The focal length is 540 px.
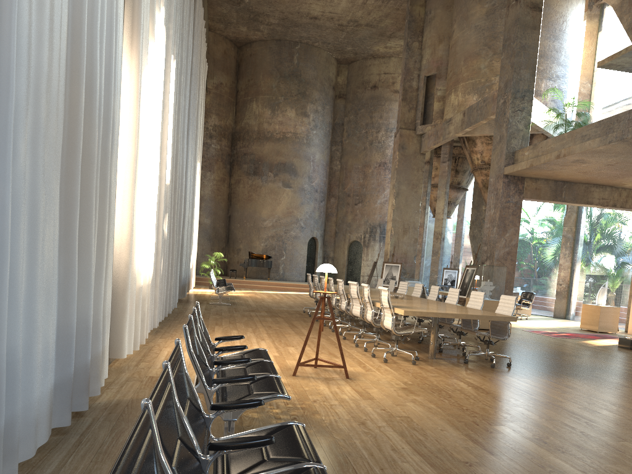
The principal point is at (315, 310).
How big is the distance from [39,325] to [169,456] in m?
1.64

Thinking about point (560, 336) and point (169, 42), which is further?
point (560, 336)

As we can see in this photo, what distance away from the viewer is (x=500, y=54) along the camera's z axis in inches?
651

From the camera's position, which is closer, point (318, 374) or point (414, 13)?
point (318, 374)

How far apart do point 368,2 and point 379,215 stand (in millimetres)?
9408

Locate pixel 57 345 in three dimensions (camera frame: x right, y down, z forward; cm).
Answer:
(-165, 22, 347)

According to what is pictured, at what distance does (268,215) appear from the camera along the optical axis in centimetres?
2603

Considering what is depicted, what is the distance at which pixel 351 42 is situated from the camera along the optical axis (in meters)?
25.1

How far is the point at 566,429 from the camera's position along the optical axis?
4713mm

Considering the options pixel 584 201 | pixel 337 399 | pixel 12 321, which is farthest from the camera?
pixel 584 201

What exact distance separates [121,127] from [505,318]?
5.25 m

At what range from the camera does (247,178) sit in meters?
26.3

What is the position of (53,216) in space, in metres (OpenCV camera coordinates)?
(-1.52, -0.54, 3.13)

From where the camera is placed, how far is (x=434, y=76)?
21.2 meters

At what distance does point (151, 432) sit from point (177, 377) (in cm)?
85

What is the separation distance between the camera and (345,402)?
511 centimetres

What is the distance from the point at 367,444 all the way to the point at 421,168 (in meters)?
18.0

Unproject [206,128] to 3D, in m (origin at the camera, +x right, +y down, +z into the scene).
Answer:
(-5.12, -8.53, 25.37)

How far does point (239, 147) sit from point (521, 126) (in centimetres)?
1607

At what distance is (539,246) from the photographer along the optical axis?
37063 mm

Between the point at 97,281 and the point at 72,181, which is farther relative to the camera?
the point at 97,281

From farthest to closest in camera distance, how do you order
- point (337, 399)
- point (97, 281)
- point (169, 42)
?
point (169, 42) → point (337, 399) → point (97, 281)

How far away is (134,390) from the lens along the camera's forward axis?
16.3ft
